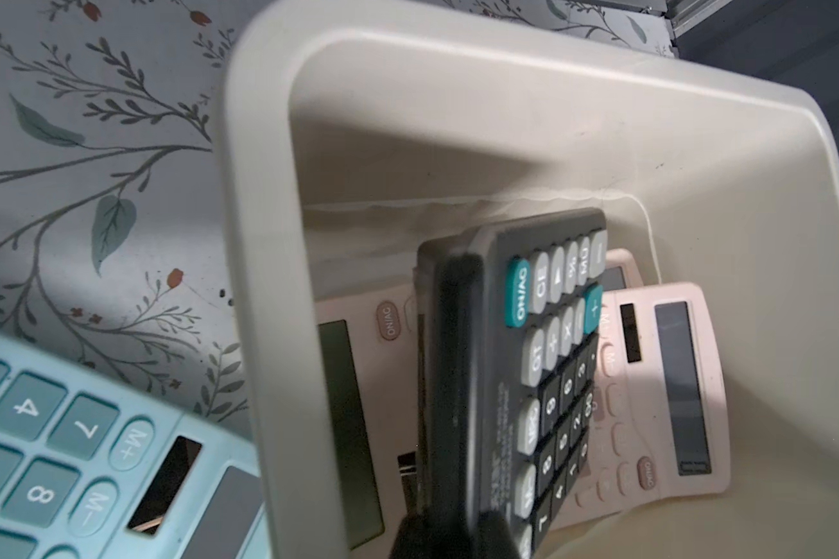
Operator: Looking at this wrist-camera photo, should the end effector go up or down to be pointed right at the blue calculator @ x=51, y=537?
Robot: Direction: down.
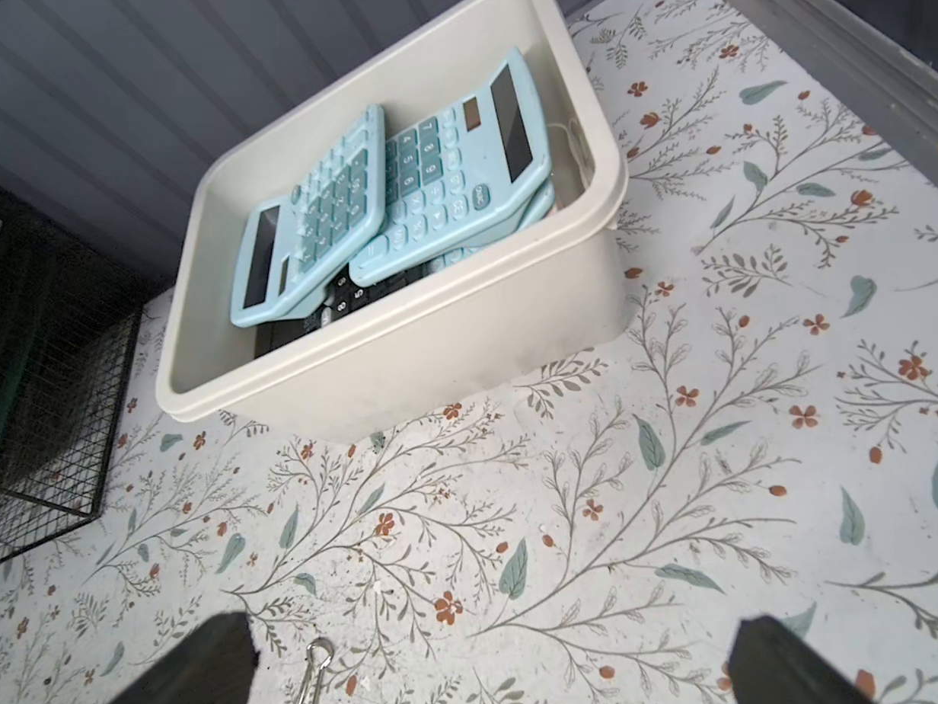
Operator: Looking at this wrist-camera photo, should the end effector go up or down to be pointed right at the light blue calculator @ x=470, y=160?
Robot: Direction: up.
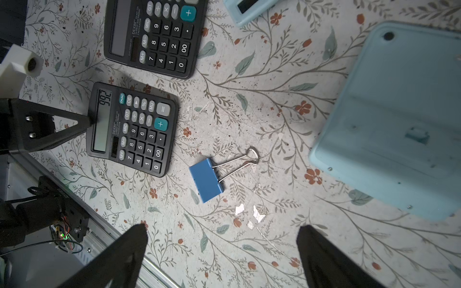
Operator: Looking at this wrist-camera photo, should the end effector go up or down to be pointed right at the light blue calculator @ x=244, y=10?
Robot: Direction: up.
